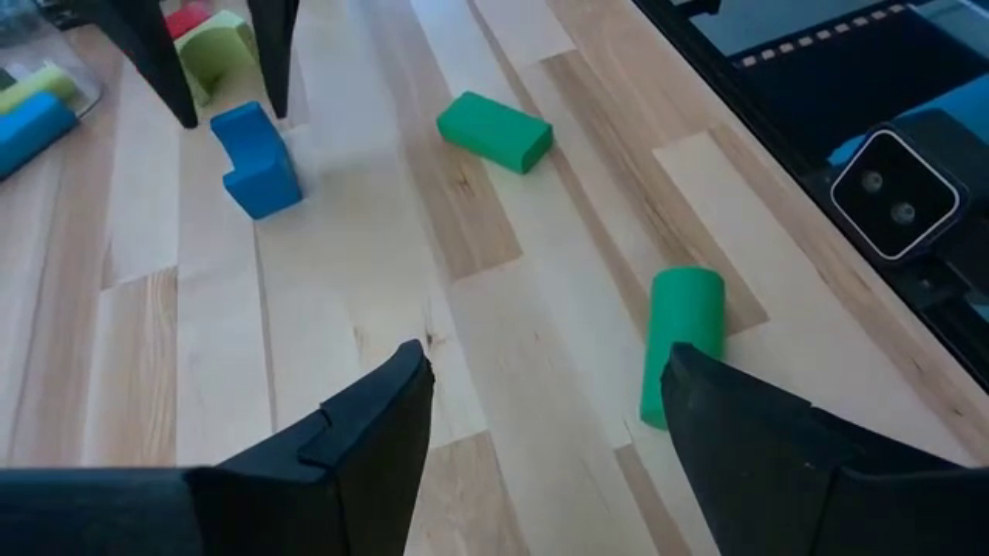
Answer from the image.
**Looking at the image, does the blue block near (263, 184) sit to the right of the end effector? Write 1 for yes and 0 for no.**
0

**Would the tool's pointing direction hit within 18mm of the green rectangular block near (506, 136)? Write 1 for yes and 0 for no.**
0

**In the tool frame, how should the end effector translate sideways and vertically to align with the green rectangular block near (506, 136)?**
Move the gripper 0.7cm left and 3.7cm up.

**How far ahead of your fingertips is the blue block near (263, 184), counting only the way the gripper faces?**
The blue block near (263, 184): 17.1cm.

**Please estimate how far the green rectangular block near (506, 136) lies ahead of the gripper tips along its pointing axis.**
18.5cm forward.

